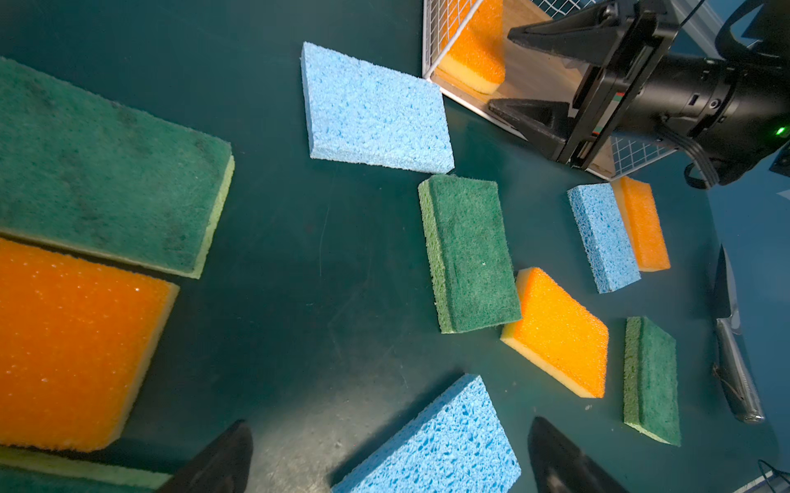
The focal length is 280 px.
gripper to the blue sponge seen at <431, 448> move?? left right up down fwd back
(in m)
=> Right: 0.025 m, down: 0.089 m, forward: 0.042 m.
